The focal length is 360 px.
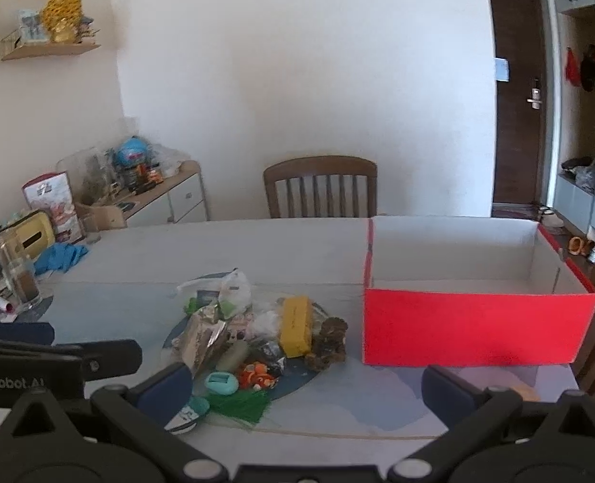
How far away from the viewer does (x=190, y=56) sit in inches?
52.62

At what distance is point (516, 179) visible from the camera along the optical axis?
9.016 ft

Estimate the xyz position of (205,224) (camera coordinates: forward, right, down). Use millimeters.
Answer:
(917, -241, -49)

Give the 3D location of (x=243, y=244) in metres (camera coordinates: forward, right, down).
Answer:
(0.768, -0.117, 0.005)

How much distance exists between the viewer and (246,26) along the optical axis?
1.25m

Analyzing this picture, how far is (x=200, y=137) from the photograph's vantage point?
1.49m

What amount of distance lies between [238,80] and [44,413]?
4.893 ft

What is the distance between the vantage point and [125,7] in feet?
4.09

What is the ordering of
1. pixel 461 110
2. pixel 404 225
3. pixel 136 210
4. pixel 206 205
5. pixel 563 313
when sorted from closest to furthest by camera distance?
1. pixel 563 313
2. pixel 404 225
3. pixel 136 210
4. pixel 461 110
5. pixel 206 205

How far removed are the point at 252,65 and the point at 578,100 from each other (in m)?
2.69

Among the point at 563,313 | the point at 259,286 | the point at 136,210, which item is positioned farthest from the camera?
the point at 136,210

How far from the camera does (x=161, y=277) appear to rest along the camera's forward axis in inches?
26.51

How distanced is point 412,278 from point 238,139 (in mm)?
1128

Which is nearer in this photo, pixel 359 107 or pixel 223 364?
pixel 223 364

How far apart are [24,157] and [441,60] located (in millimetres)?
1556

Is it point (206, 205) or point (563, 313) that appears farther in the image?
point (206, 205)

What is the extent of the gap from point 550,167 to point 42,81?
11.352ft

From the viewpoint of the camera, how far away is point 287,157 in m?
1.48

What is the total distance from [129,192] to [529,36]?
316.4cm

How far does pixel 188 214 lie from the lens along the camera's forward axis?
4.728ft

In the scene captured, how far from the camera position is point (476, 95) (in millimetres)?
1220

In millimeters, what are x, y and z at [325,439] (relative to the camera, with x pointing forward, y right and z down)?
(314, 27, 196)

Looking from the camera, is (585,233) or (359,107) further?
(585,233)
